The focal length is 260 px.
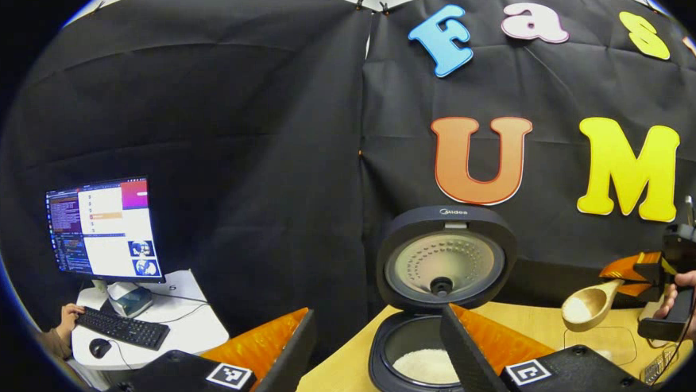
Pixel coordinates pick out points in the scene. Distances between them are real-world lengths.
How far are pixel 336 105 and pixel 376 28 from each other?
1.659 ft

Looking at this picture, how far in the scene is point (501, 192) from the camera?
614 millimetres

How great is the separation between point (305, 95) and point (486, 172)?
0.686 m

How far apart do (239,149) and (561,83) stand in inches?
39.88

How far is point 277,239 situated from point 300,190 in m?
0.211

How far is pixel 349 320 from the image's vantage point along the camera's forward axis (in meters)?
0.954

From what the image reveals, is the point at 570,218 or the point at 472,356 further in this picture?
the point at 570,218

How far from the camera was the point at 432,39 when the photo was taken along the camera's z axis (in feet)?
2.421

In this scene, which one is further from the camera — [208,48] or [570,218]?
[208,48]

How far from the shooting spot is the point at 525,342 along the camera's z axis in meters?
0.075

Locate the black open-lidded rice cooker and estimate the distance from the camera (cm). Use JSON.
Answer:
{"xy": [430, 331], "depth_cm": 37.5}

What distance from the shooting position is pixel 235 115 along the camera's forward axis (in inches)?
29.45

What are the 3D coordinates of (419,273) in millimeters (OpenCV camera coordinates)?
(117, 147, 388)

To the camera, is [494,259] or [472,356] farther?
[494,259]

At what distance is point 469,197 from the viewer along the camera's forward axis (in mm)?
681

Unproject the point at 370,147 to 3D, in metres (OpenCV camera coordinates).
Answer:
(0.081, -0.205, 0.917)

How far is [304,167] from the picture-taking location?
2.867ft

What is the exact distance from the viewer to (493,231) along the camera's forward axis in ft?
0.972
